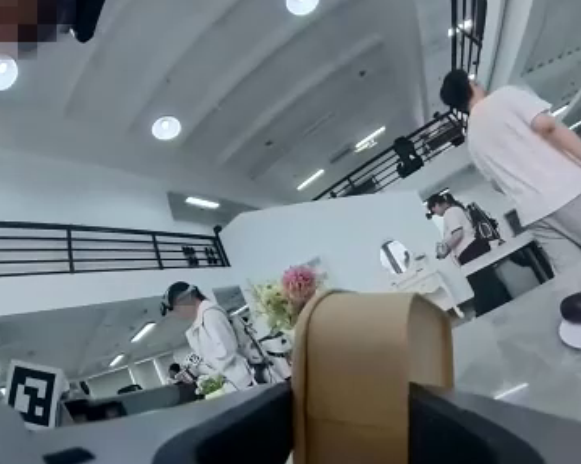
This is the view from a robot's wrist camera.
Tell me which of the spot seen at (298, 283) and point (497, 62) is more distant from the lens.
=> point (497, 62)
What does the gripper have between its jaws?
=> It is holding a tan, cardboard-like object with a rounded top.
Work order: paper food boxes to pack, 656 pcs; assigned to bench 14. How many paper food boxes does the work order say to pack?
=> The work order says to pack 656 pcs.
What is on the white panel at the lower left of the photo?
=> A black-and-white square marker
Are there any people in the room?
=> Yes, there are people in the room.
